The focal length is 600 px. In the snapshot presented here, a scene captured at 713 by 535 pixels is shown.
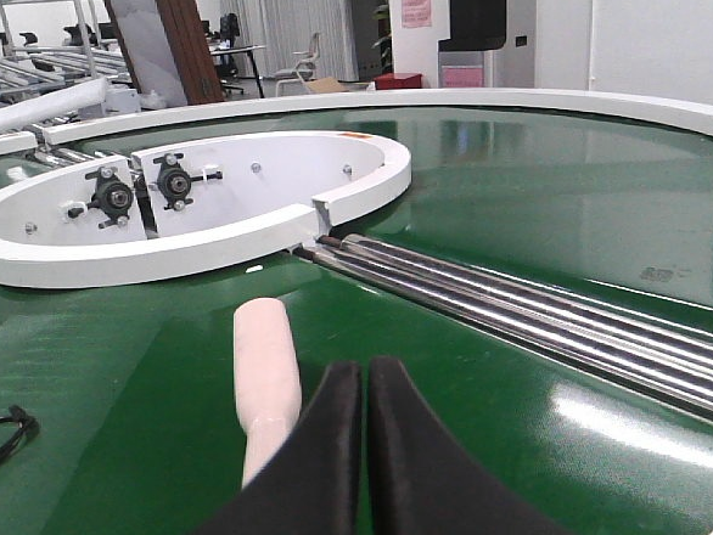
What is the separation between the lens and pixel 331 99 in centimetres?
166.3

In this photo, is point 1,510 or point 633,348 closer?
point 1,510

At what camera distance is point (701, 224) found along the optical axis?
64.6 centimetres

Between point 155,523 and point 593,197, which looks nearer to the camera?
point 155,523

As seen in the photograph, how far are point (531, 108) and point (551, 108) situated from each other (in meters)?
0.051

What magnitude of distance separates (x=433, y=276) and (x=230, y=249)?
0.218 m

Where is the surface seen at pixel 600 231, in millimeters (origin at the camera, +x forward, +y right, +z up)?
(658, 266, 39)

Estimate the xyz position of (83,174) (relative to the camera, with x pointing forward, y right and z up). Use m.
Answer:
(1.012, -0.457, 0.156)

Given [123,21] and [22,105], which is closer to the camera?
[22,105]

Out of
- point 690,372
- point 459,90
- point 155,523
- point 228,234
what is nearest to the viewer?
point 155,523

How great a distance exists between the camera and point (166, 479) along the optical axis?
0.367 m

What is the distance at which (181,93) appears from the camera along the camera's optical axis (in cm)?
208.2

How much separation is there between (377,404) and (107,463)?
338 millimetres

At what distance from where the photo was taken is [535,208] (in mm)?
748

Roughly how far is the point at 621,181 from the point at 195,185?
0.741 metres

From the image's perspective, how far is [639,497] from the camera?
0.314m

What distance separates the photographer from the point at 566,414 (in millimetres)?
379

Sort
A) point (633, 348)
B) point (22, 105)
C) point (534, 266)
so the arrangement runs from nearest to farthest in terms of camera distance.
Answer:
point (633, 348), point (534, 266), point (22, 105)

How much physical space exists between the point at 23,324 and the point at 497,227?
0.503m

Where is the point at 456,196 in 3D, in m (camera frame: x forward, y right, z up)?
(0.825, 0.139, 0.098)

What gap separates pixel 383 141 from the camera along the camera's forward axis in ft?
3.298

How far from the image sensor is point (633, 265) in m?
0.573

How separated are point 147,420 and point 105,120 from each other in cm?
133.0
